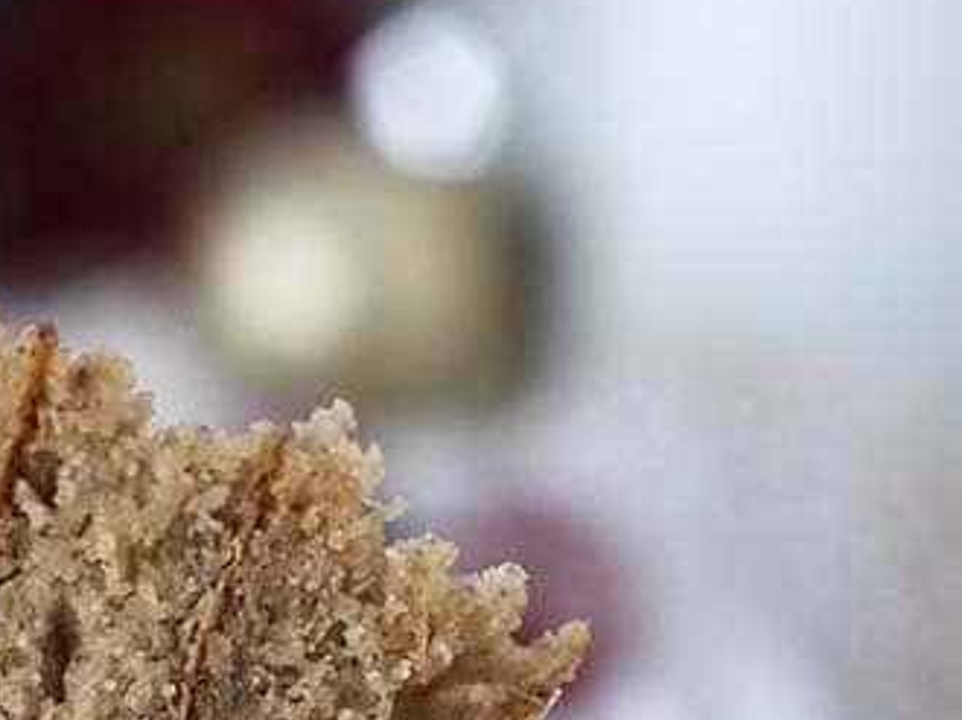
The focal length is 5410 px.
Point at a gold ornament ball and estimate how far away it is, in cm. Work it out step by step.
Pixel: (360, 272)
Edges: (193, 225), (526, 322)
Span in pixels = √((526 - 193)² + (322 - 225)²) = 347 px
Physical span ≈ 2.7 cm
Depth = focal length · physical span / span in pixels = 5410 · 2.7 / 347 = 42.1 cm
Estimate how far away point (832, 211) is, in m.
0.405
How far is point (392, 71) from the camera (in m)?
0.440
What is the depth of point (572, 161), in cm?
43.1
